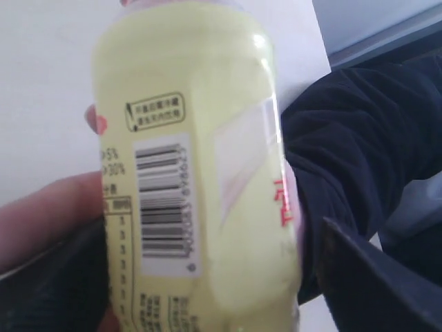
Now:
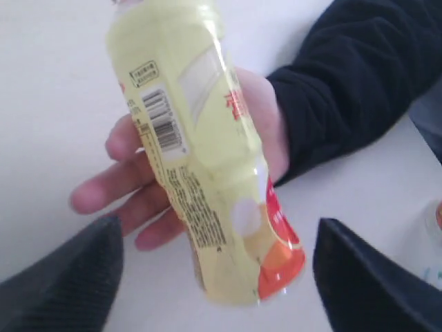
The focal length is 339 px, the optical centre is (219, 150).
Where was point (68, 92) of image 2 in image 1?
[45, 50]
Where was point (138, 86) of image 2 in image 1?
moved
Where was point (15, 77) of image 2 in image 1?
out of view
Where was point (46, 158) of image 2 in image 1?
out of view
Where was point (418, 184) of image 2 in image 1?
hidden
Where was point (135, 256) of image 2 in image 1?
hidden
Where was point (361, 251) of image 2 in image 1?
on the gripper
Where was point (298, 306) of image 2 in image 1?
out of view
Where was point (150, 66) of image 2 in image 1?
moved
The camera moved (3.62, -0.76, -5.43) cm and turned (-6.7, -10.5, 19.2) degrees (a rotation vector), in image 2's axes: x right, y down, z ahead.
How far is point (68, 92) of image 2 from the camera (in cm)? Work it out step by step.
Same point in image 1: (45, 50)
Lens distortion: small
Without the rotation = (45, 50) rotated by (6.7, 10.5, -19.2) degrees = (85, 67)
Shift in y = 67 - 92 = -25 px
Pixels from centre = 67 - 150 = -83 px
Depth = (focal length * move down - pixels from centre * move ahead) / shift = (339 * (-0.76) - (-83) * (-5.43)) / (-25) = (-257.64 - 450.69) / (-25) = -708.33 / (-25) = 28.3 cm
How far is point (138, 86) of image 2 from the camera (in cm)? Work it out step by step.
Same point in image 1: it moved, so can't triangulate
Depth by eye ~ 12.7 cm
